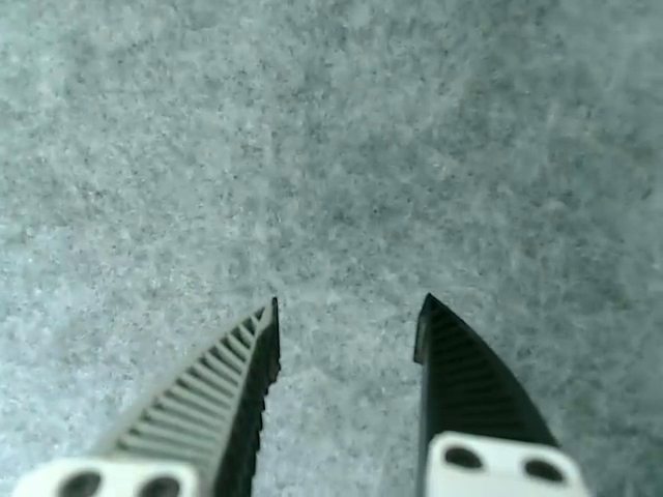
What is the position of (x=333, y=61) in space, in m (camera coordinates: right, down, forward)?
(0.001, -0.060, 0.148)

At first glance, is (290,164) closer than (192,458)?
No

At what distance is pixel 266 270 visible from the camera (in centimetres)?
16.2

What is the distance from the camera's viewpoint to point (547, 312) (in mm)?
159

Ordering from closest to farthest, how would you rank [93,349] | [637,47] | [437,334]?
1. [437,334]
2. [637,47]
3. [93,349]

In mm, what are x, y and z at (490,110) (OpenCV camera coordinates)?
(51, -44, 149)

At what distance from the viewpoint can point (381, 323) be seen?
163 millimetres

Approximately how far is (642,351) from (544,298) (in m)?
0.040

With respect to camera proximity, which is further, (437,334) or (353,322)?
(353,322)

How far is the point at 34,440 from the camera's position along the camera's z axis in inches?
7.08

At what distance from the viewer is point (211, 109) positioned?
153mm

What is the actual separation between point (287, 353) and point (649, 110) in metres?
0.142

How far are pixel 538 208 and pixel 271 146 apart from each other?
0.089 m

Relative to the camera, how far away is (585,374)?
163mm

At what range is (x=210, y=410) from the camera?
0.087 m

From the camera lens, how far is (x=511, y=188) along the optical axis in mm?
153

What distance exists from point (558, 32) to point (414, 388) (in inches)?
4.92

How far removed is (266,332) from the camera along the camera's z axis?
4.50 inches

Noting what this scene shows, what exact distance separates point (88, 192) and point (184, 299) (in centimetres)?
4.9

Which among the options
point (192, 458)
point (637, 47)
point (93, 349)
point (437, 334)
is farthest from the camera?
point (93, 349)

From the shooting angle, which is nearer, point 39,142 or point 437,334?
point 437,334

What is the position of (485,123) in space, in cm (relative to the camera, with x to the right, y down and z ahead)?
(5.0, -4.0, 15.0)

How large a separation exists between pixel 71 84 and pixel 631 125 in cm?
18.0
